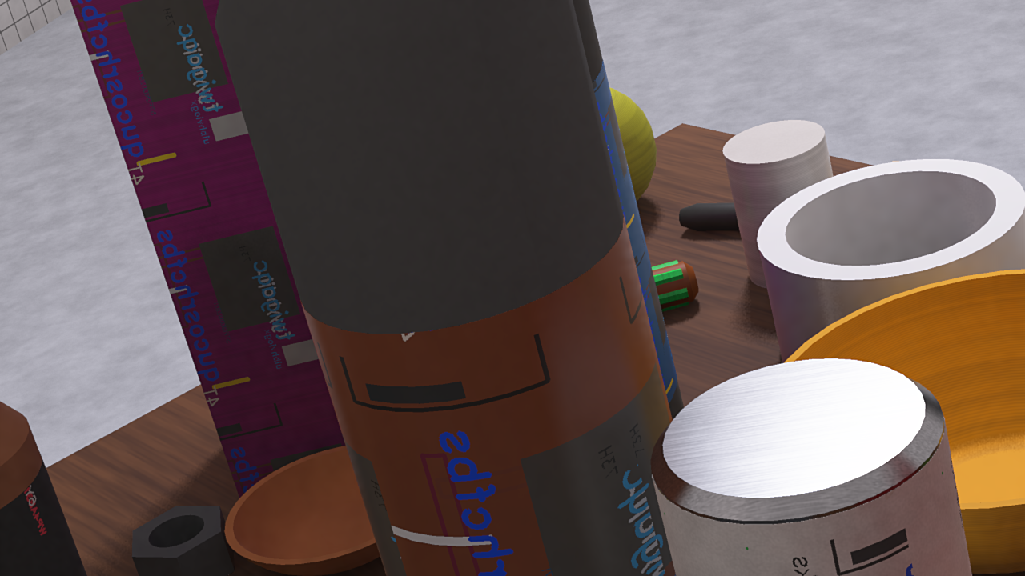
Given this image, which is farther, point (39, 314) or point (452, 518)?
point (39, 314)

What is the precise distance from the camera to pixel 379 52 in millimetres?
501

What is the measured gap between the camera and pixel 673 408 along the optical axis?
71.4 cm

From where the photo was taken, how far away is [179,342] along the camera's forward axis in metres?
3.111

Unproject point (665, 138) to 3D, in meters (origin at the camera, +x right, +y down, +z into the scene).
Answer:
(0.072, -0.071, 1.027)

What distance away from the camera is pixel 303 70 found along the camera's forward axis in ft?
1.666

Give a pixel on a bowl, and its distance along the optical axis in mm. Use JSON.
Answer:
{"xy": [304, 518], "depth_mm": 773}

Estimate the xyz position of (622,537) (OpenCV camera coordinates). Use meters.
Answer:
(0.029, 0.065, 0.567)

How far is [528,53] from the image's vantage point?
51.6 cm

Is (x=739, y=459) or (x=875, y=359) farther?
(x=875, y=359)

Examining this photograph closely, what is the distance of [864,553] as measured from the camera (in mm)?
514

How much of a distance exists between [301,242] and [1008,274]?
282 mm

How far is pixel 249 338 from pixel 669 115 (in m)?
2.715

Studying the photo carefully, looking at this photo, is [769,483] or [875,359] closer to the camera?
[769,483]

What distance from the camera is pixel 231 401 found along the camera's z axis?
2.580 feet

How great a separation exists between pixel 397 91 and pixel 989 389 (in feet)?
0.972

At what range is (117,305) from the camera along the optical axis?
329.1cm

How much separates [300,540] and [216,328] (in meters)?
0.082
